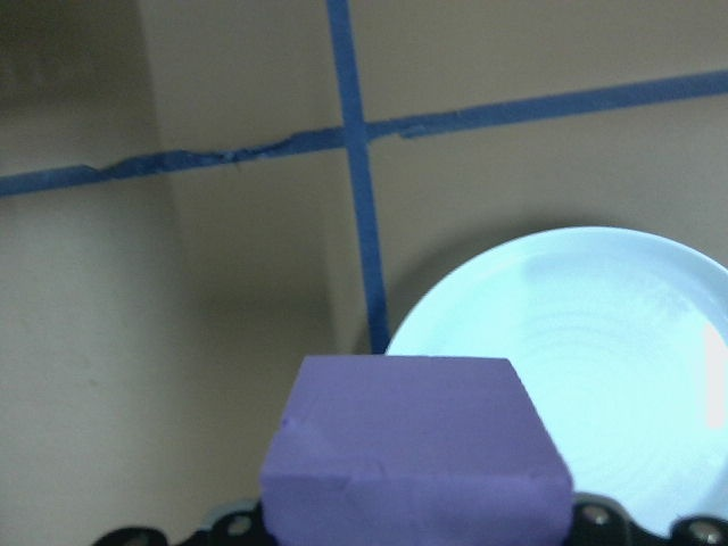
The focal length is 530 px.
- What's the distance from my viewpoint to the point at (27, 51)? Tell me briefly.
- Around 256 mm.
- i need the depth for the point at (75, 284)
Tell me briefly.
- 275 mm, roughly.
- What's the distance to the point at (220, 502) from the camera position? Tell me briefly.
- 287 mm.
- How far apart are the point at (220, 502) and the point at (75, 284) in real space, point to point? Tell me briefly.
- Estimated: 140 mm.
- dist the point at (27, 51) to the point at (140, 496)? Tell me briefly.
- Roughly 239 mm.
- Find the distance between the point at (388, 67) and the camera. Tell me briefly.
- Somewhere near 240 mm.
- how far past the point at (363, 515) is the point at (140, 496), depth-wise
Tell me briefly.
- Around 185 mm, I think.
- What's the distance from my viewpoint to the point at (33, 366)? Tell me briefly.
- Maybe 286 mm.
